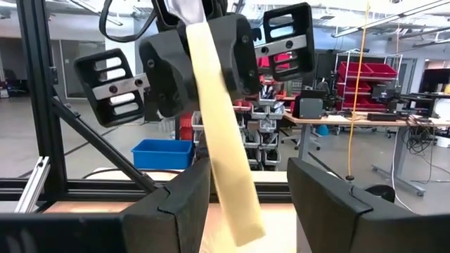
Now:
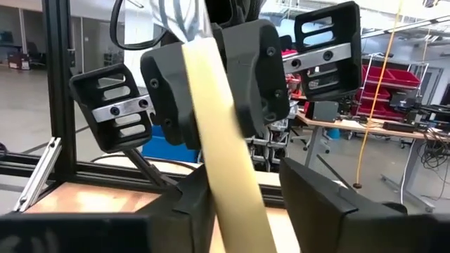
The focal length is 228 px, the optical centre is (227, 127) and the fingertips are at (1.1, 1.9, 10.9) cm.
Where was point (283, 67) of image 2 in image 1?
[255, 53]
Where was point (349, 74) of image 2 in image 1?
[307, 60]
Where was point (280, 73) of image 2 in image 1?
[252, 59]
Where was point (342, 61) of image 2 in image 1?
[300, 49]
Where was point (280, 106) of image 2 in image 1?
[252, 84]
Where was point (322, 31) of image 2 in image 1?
[284, 26]
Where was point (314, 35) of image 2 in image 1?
[278, 28]
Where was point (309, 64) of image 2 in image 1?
[275, 51]
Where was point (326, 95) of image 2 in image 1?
[289, 76]
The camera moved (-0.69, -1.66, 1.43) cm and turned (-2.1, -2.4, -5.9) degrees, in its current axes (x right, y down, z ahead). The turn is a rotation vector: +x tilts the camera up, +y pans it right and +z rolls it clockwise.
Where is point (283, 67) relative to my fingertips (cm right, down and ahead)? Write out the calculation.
Match in image 1: (255, 53)
Lens distortion: small
Corrected for the turn = (255, 53) rotated by (2.1, 2.4, 5.9) degrees = (273, 47)
Disparity in y = 47 - 67 = -20 px
Pixels from centre = 47 - 127 = -80 px
Depth = (focal length × move down - pixels from centre × move ahead) / disparity = (228 × (-1.66) - (-80) × 1.43) / (-20) = (-378.48 - (-114.4)) / (-20) = -264.08 / (-20) = 13.2 cm
Right of the camera = (x - centre x) × depth / focal length = (283 - 227) × 13.2 / 228 = 3.2 cm
Down from the camera = (y - centre y) × depth / focal length = (67 - 127) × 13.2 / 228 = -3.5 cm
Offset = (right, down, depth) - fingertips = (3.2, -3.5, 13.2) - (1.1, 1.9, 10.9) = (2.1, -5.4, 2.3) cm
Is that point where the fingertips would close? no
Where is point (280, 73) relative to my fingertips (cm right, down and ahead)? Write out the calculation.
Match in image 1: (252, 59)
Lens distortion: small
Corrected for the turn = (252, 59) rotated by (2.1, 2.4, 5.9) degrees = (269, 53)
Disparity in y = 53 - 73 = -20 px
Pixels from centre = 53 - 127 = -74 px
Depth = (focal length × move down - pixels from centre × move ahead) / disparity = (228 × (-1.66) - (-74) × 1.43) / (-20) = (-378.48 - (-105.82)) / (-20) = -272.66 / (-20) = 13.6 cm
Right of the camera = (x - centre x) × depth / focal length = (280 - 227) × 13.6 / 228 = 3.2 cm
Down from the camera = (y - centre y) × depth / focal length = (73 - 127) × 13.6 / 228 = -3.2 cm
Offset = (right, down, depth) - fingertips = (3.2, -3.2, 13.6) - (1.1, 1.9, 10.9) = (2.1, -5.1, 2.7) cm
Is that point where the fingertips would close? no
